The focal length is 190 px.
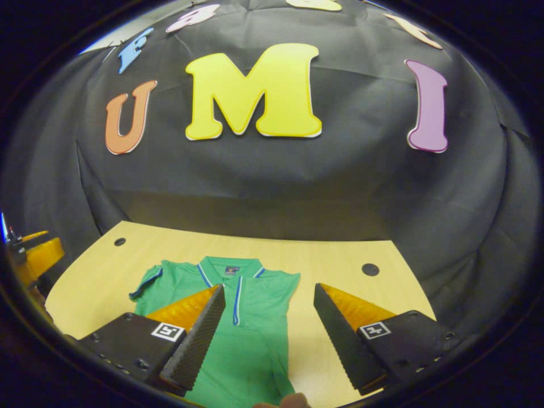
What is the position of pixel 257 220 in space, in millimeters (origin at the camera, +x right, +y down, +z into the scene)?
(-42, 55, 524)

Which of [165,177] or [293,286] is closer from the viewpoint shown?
[293,286]

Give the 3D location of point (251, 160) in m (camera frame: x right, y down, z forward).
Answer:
(-0.049, -0.118, 0.423)

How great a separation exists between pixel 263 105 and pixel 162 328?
44.9 centimetres

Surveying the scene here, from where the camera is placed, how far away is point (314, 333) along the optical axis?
0.258 m

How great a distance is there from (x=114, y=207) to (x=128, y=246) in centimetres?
28.5

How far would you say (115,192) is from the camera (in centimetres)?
53.1

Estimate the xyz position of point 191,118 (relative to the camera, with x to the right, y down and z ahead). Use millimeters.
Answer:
(-212, -261, 397)

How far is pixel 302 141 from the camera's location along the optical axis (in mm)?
384

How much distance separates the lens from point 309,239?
561 millimetres

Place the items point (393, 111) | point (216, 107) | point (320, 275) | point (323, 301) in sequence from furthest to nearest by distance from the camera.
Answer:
point (320, 275) → point (216, 107) → point (393, 111) → point (323, 301)

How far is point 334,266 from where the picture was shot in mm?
450

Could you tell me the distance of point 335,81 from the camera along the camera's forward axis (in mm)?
305

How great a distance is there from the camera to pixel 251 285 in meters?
0.383

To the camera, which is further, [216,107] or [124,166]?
[124,166]

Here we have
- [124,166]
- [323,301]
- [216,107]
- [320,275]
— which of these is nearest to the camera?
[323,301]

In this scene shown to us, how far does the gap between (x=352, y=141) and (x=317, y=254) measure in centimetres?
36.3

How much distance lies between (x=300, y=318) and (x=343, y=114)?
503 mm

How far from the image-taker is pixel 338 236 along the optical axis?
0.538m

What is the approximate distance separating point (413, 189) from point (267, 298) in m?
0.491

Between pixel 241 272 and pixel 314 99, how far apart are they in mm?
499

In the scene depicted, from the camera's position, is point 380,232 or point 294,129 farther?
point 380,232

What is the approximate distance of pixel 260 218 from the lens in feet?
1.690
